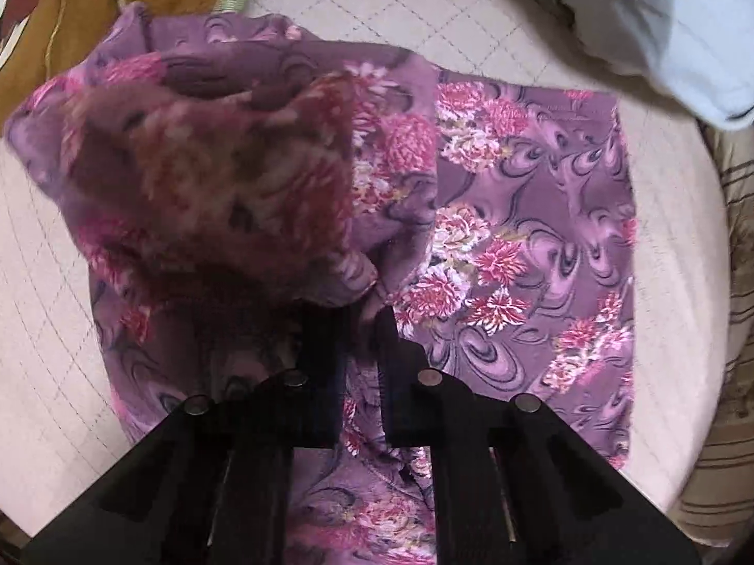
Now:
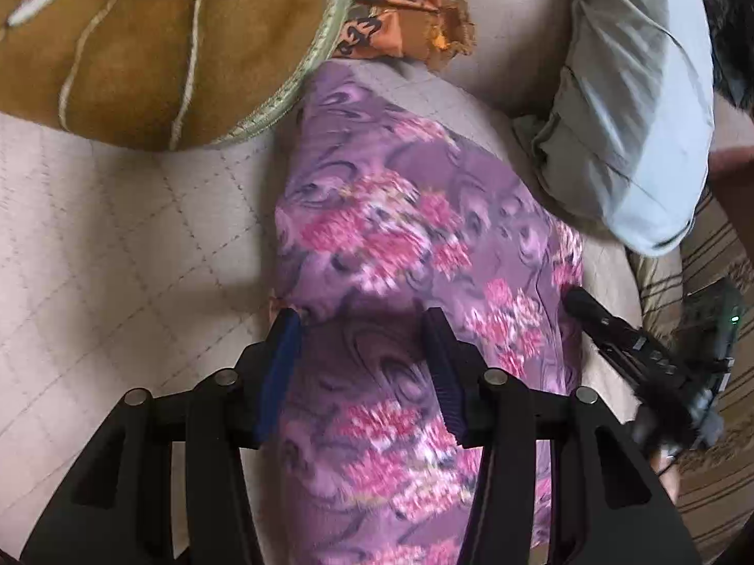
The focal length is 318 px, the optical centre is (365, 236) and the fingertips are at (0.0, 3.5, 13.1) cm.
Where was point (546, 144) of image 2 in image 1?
out of view
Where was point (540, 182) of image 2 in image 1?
[575, 43]
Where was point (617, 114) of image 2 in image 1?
out of view
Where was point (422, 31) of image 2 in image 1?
out of view
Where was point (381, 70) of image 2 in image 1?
out of view
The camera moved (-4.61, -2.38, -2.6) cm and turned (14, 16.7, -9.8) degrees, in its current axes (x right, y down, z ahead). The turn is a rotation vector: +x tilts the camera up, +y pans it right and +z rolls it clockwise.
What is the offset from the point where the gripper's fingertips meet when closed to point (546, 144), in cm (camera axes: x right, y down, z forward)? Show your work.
Match in image 1: out of view, so can't triangulate
Estimated depth ≈ 26.0 cm
Right of the camera ≈ 17.4 cm
Down from the camera ≈ -8.8 cm
From the fingertips = (right, down, depth) - fingertips = (17.4, -8.8, 26.0) - (0.0, 3.5, 13.1) = (17.4, -12.3, 12.9) cm
Between the fingers? no
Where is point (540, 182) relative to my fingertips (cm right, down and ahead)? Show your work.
Match in image 1: (575, 43)
Lens distortion: too large to triangulate
Estimated depth ≈ 27.5 cm
Right of the camera ≈ 17.2 cm
Down from the camera ≈ -5.3 cm
From the fingertips = (right, down, depth) - fingertips = (17.2, -5.3, 27.5) - (0.0, 3.5, 13.1) = (17.2, -8.8, 14.4) cm
Between the fingers? no
